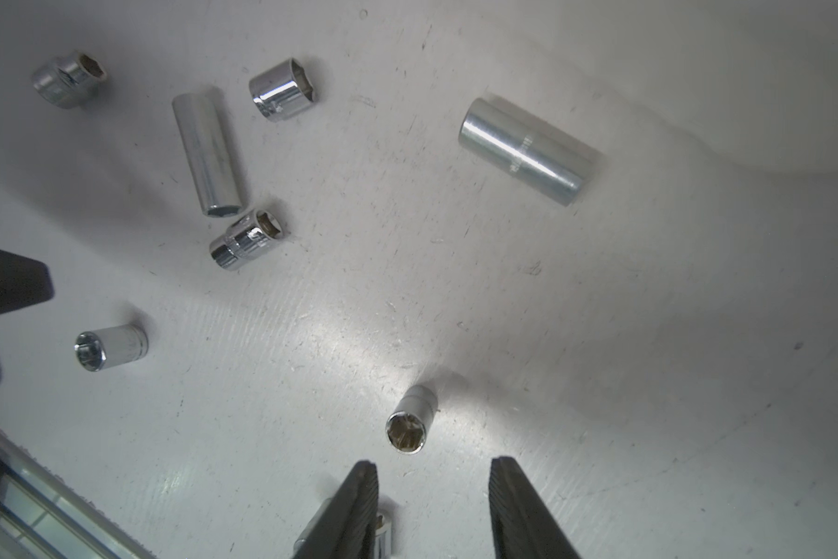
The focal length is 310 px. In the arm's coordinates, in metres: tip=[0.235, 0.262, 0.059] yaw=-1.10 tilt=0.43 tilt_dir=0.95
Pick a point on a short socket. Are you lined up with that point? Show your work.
Short socket: at (407, 424)
Where the gripper would land: (433, 418)
Gap right in the picture: about -0.011 m
Gap up in the picture: about -0.001 m
Picture right, in the arm's axes = (cos(yaw), sin(yaw)) = (cos(-1.10), sin(-1.10)) = (0.454, -0.891)
Picture up, in the arm's axes = (-sin(yaw), cos(yaw)) = (0.891, 0.454)
Move = gap right * picture right + gap up * picture up = -0.011 * (0.454, -0.891) + (-0.001) * (0.891, 0.454) = (-0.006, 0.009) m
Target = tip + move = (0.235, 0.262) + (-0.006, 0.009) = (0.229, 0.271) m
Length of the move = sqrt((-0.006)^2 + 0.009^2) = 0.011 m
Lined up (within 0.02 m)? 0.011 < 0.02, so yes
